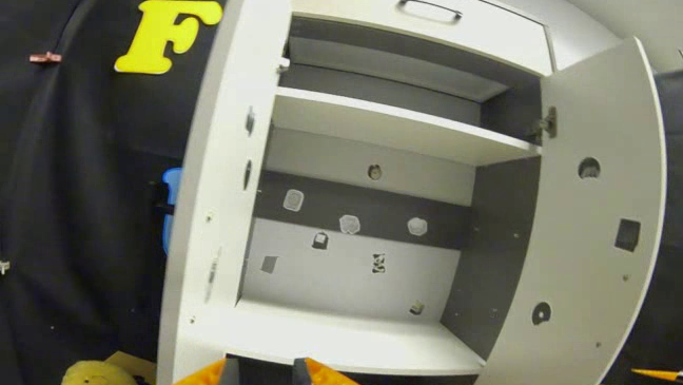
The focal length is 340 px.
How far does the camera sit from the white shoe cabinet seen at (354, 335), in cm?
62.7 centimeters
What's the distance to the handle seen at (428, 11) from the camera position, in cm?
50.7 centimeters
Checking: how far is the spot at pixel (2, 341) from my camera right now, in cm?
51.6 centimeters
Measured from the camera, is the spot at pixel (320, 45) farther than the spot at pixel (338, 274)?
no
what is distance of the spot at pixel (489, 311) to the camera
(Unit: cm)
60.0 centimeters
